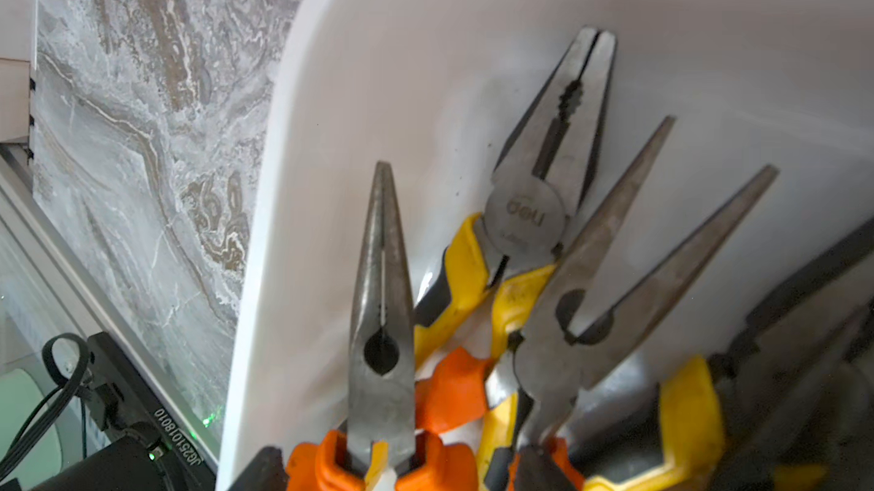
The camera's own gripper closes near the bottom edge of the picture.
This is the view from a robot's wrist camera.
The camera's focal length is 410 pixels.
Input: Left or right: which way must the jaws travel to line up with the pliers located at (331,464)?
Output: Left
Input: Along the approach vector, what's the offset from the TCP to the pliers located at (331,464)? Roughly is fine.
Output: About 10 millimeters
